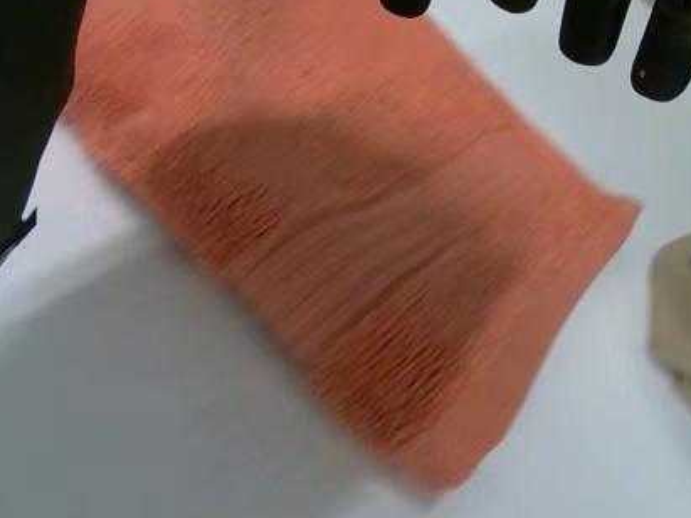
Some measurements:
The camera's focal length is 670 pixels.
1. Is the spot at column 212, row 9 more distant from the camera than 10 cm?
Yep
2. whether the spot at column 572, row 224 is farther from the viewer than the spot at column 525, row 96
Nope
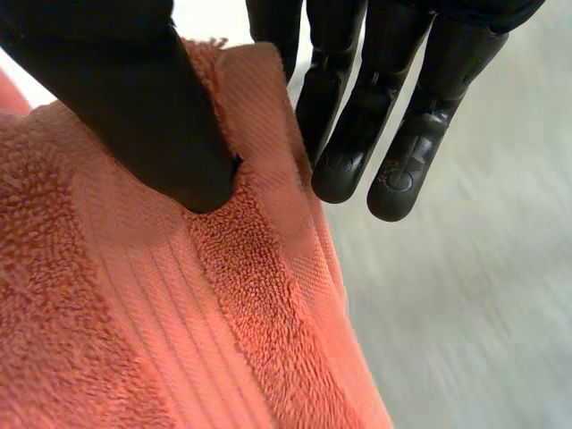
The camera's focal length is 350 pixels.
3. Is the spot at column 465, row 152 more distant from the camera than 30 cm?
Yep
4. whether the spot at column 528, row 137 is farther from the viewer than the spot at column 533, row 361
Yep
